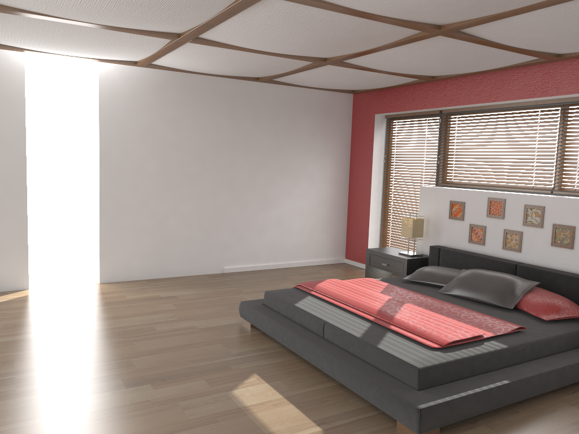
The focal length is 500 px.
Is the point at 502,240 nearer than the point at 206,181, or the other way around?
the point at 502,240

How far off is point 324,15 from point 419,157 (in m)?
3.38

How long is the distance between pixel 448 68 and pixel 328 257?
3351 mm

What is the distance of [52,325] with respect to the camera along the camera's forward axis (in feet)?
13.7

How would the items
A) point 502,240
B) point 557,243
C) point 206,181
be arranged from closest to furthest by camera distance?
point 557,243 → point 502,240 → point 206,181

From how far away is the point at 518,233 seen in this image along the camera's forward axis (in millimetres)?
4760

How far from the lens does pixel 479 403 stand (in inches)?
109

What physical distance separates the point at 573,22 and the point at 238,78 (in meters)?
3.57

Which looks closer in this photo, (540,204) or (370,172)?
(540,204)

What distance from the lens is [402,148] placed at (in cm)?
652

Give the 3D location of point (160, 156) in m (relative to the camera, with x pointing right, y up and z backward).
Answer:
(-1.49, 0.70, -5.79)

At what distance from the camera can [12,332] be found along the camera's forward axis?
13.0 feet

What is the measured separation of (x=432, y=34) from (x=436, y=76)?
1849 millimetres

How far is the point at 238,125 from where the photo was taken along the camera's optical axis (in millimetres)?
6241

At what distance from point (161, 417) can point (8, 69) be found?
3.95 meters

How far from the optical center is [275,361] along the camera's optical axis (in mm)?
3578

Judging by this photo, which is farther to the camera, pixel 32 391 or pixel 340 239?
pixel 340 239

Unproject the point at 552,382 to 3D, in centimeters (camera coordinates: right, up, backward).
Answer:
(164, -103, -312)

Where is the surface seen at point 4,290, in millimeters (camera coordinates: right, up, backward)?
(-2914, -749, -5132)

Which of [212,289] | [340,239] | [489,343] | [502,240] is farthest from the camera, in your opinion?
[340,239]

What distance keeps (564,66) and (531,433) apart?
3.25 meters

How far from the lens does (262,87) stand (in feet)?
20.8

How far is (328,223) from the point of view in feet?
23.3
